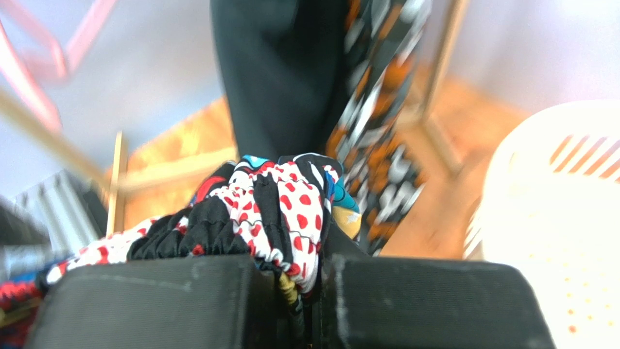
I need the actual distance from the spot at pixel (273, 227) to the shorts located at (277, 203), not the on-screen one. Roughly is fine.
Estimated: 1 centimetre.
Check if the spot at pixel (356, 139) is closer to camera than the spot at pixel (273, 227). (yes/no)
No
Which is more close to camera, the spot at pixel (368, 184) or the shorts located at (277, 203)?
The closer one is the shorts located at (277, 203).
